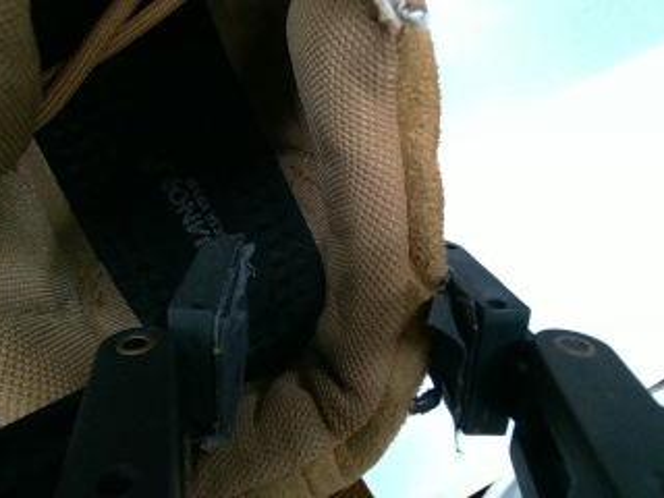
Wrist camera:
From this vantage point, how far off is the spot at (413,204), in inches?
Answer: 3.1
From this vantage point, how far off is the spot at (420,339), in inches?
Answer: 2.9
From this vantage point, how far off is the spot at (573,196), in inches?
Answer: 9.8
